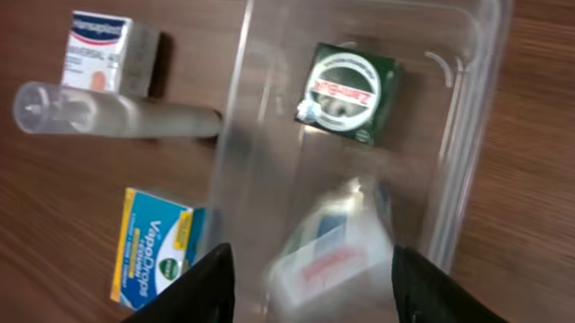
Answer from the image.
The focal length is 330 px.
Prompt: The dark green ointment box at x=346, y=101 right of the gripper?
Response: yes

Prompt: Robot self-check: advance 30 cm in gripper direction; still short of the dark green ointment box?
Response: no

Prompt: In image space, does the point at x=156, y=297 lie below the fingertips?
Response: yes

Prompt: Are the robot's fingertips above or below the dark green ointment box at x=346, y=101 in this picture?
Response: below

